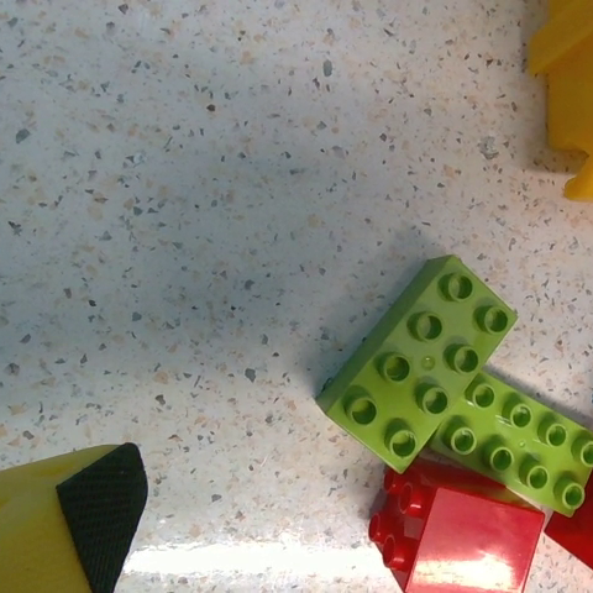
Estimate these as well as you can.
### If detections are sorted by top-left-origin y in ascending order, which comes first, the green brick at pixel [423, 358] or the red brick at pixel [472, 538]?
The green brick.

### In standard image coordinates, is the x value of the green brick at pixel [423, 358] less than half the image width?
No.

